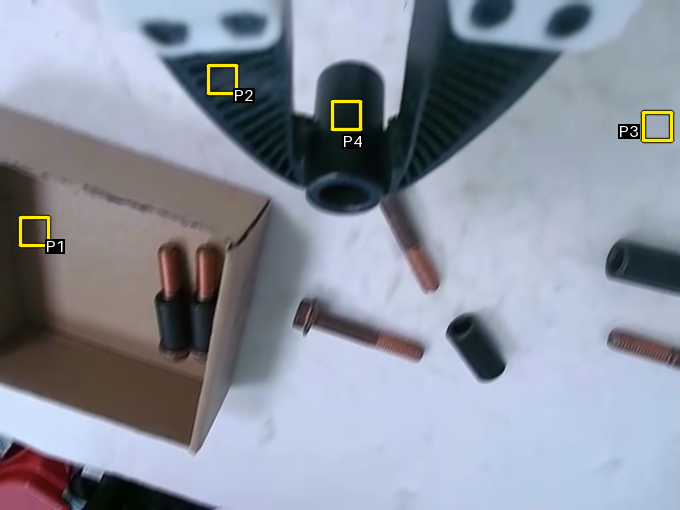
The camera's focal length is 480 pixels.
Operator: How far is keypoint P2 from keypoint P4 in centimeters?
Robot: Approx. 4.7 cm
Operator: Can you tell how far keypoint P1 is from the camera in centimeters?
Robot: Approx. 28.4 cm
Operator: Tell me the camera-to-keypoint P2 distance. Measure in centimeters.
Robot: Approx. 8.9 cm
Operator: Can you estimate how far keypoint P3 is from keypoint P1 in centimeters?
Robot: Approx. 32.2 cm
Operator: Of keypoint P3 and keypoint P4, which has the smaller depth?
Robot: Keypoint P4
